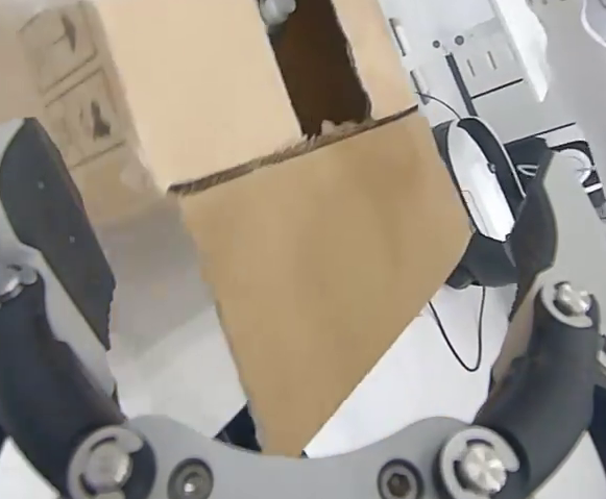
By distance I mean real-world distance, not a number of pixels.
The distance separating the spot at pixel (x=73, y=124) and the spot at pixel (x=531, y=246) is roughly 194 millimeters.
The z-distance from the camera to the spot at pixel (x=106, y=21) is 187 millimeters.
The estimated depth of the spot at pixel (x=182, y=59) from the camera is 215 millimeters.
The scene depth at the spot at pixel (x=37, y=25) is 210 millimeters.
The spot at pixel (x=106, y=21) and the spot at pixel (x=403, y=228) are 228 millimeters apart.
